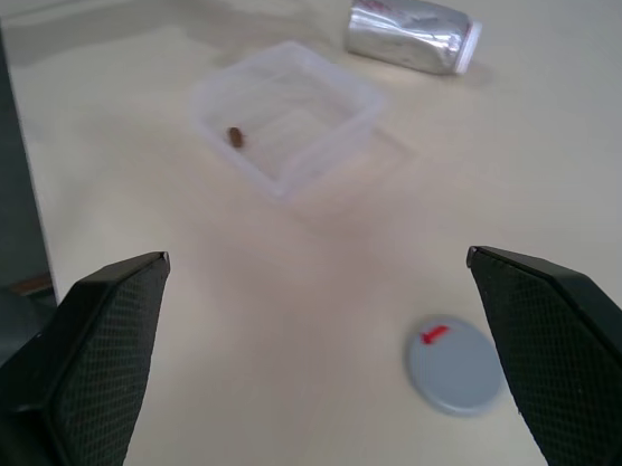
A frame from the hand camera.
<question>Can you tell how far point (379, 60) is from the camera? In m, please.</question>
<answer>Depth: 0.426 meters.</answer>
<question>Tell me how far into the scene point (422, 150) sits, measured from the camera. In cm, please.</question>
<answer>It's 35.4 centimeters away.</answer>
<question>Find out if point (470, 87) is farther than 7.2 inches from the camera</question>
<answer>Yes.</answer>
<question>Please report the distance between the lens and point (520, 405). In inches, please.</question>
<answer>Estimated at 3.3 inches.</answer>
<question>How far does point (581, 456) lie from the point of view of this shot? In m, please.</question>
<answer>Looks like 0.068 meters.</answer>
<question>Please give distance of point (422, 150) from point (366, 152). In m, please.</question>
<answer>Looks like 0.046 meters.</answer>
